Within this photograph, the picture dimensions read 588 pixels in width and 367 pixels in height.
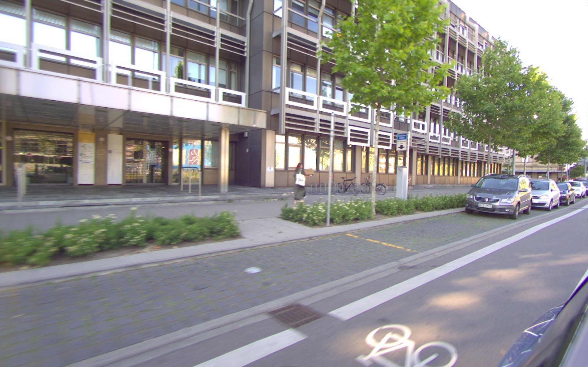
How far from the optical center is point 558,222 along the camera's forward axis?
10.5 metres

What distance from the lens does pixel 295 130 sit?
17.4m

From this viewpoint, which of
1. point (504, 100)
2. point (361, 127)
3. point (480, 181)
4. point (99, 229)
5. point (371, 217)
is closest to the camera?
point (99, 229)

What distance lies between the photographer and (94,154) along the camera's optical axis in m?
13.9

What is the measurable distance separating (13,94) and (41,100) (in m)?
0.62

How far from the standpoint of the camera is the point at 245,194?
12.7m

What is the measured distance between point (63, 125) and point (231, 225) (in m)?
11.6

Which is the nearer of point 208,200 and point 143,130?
point 208,200

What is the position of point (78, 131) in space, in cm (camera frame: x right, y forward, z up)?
(-936, 1347, 206)

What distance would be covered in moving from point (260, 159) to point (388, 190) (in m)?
10.3

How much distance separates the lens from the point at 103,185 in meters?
13.4

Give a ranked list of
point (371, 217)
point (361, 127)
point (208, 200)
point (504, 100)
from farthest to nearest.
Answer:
point (361, 127)
point (504, 100)
point (208, 200)
point (371, 217)

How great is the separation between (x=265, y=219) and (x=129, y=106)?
535cm

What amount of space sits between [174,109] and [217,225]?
537 centimetres

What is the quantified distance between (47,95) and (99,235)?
535cm

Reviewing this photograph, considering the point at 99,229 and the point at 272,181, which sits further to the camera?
the point at 272,181

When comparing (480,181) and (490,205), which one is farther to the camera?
(480,181)

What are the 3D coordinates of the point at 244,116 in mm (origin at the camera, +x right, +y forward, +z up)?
(-1735, 11693, 2358)

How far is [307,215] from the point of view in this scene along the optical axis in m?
8.20

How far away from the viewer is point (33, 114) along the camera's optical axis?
35.1 ft

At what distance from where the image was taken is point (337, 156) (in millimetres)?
20109

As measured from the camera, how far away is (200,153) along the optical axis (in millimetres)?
17199

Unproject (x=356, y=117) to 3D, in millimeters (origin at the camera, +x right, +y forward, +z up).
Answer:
(4172, 19119, 3795)
